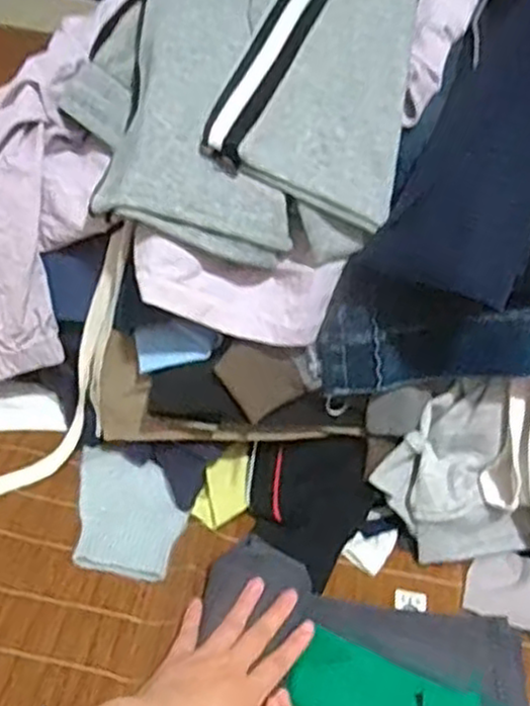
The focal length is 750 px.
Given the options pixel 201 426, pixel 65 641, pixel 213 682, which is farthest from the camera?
pixel 201 426

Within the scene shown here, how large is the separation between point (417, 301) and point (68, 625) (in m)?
0.382

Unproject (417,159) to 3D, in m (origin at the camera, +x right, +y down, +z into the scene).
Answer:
(0.113, -0.145, 0.569)

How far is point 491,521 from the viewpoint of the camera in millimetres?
687

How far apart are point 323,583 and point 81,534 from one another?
218mm

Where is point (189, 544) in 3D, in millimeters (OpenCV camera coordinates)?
(-68, 172, 666)

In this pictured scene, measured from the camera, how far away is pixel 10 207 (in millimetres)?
648

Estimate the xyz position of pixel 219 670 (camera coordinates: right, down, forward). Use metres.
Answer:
(-0.032, 0.224, 0.526)

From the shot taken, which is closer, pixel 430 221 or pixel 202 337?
pixel 430 221

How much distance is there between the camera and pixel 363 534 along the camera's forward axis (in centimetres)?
70.0

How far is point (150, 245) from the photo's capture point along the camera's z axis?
576 mm

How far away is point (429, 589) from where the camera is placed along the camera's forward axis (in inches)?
26.53

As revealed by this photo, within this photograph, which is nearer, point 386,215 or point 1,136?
point 386,215

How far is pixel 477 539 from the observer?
691 millimetres

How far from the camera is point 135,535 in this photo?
662 millimetres

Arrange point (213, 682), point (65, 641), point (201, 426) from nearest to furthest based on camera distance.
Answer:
point (213, 682)
point (65, 641)
point (201, 426)

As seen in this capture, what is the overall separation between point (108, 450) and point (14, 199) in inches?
9.81

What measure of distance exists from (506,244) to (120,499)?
0.397m

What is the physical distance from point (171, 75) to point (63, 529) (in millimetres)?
396

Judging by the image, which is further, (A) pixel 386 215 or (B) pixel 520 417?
(B) pixel 520 417

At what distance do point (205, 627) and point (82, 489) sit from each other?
0.186 m

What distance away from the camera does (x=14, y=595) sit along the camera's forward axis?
1.978 feet

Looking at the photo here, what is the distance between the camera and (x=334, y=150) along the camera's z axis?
1.819ft
